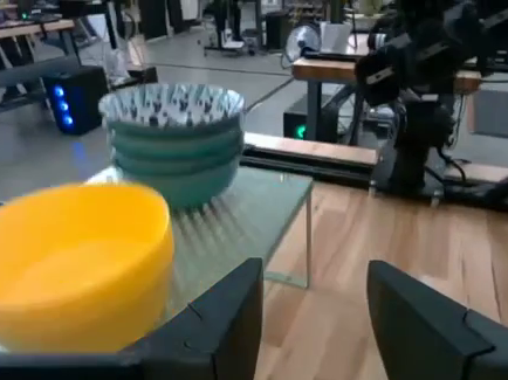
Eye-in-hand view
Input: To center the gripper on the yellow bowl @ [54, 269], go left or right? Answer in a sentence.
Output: From the hand's current position, the yellow bowl @ [54, 269] is to the left.
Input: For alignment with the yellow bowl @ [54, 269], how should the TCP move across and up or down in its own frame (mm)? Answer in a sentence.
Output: The alignment correction needed for the yellow bowl @ [54, 269] in gripper coordinates is 166 mm to the left and 65 mm down.
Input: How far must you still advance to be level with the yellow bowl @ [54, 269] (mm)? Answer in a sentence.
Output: To be level with the yellow bowl @ [54, 269], the gripper must still advance 126 mm.
